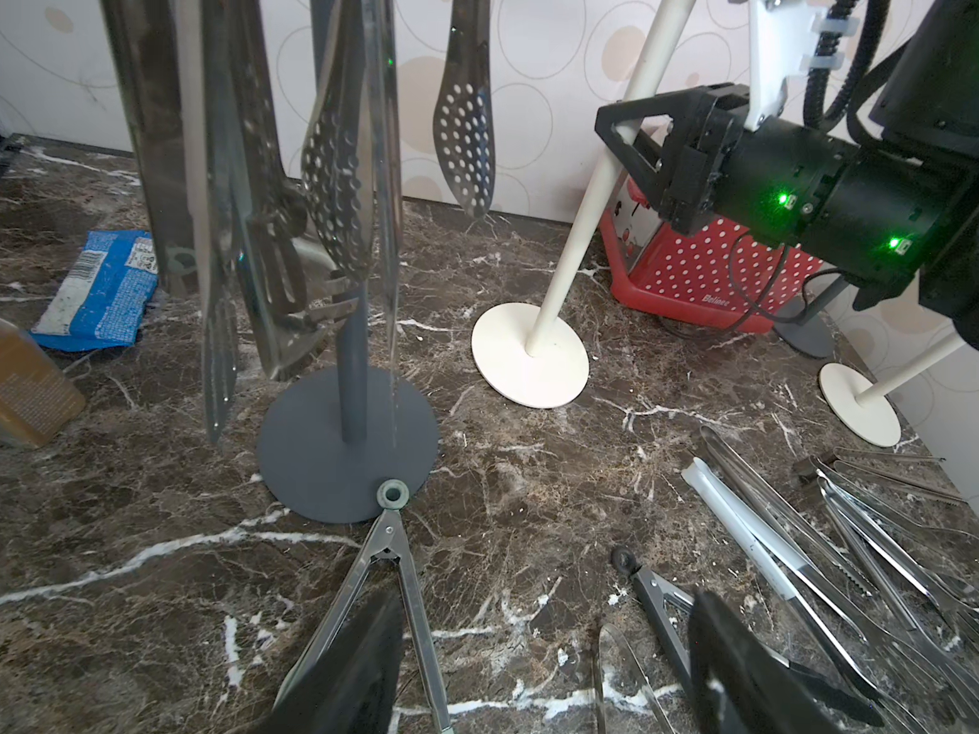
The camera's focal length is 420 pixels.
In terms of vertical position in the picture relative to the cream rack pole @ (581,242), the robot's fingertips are further down.
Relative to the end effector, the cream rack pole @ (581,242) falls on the right.
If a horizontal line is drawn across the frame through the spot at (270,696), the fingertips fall above it.
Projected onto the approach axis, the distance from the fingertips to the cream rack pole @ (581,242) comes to 0.314 m.
